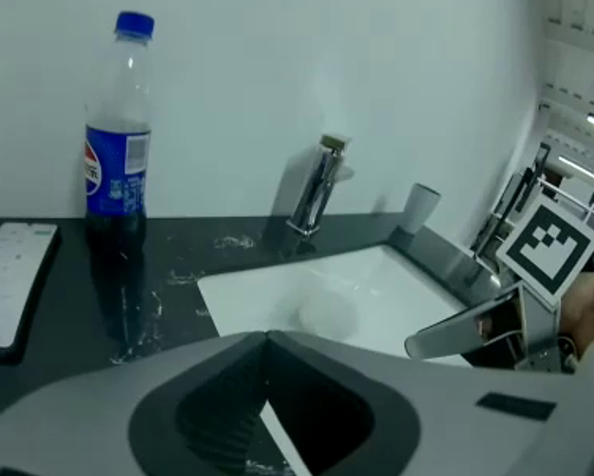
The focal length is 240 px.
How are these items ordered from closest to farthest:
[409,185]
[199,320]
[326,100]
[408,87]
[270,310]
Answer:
[199,320]
[270,310]
[326,100]
[408,87]
[409,185]

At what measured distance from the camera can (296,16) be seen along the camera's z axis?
258 millimetres

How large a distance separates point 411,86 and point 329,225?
0.39 m

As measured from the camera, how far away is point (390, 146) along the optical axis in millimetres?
560

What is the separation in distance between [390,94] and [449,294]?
0.46 meters

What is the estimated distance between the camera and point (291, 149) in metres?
0.40

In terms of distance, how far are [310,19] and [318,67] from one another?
0.08 m

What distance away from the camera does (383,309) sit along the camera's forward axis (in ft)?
1.26

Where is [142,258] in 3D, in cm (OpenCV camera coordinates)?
(-19.5, 3.0, 26.8)

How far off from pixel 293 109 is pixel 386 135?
28.2 cm

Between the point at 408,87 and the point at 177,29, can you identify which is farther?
the point at 408,87

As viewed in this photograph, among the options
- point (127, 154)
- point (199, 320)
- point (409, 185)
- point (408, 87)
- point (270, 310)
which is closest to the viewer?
point (127, 154)

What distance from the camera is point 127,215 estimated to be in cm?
22.2

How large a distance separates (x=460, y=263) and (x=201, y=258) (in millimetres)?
667

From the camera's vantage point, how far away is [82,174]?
0.778 feet

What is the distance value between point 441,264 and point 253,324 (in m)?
0.50

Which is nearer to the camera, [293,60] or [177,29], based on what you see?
[177,29]

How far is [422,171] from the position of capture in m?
0.73

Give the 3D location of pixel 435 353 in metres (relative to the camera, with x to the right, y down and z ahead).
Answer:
(0.136, 0.114, 0.212)

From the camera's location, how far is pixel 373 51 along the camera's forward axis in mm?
367

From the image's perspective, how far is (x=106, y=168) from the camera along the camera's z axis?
0.18m

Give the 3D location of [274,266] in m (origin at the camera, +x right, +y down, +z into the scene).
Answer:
(-0.035, 0.044, 0.368)

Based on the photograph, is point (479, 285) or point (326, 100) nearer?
point (326, 100)
